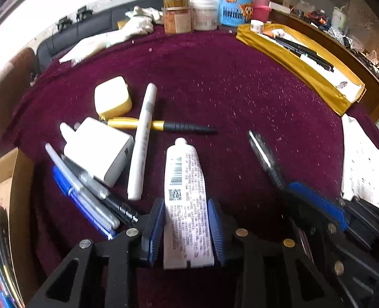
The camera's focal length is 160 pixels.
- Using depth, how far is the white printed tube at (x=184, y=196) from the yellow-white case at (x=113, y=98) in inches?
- about 5.8 in
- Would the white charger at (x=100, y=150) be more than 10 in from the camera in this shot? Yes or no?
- no
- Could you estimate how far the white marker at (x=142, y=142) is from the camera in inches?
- about 5.4 in
